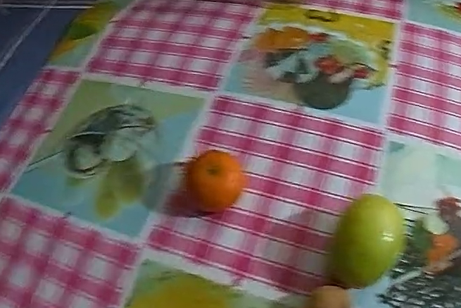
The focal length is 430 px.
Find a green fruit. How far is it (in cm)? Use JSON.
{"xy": [370, 237], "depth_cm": 20.5}
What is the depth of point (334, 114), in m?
0.28
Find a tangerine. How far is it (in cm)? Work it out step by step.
Position in the image: (214, 176)
Opposite edges: (188, 194), (241, 167)
Span in pixels = √((241 − 188)² + (194 − 167)²) = 59 px
Real span ≈ 3.5 cm
Distance from the camera = focal length × real span ÷ span in pixels = 430 × 3.5 ÷ 59 = 25.5 cm
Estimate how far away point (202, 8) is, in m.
0.36
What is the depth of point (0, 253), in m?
0.28
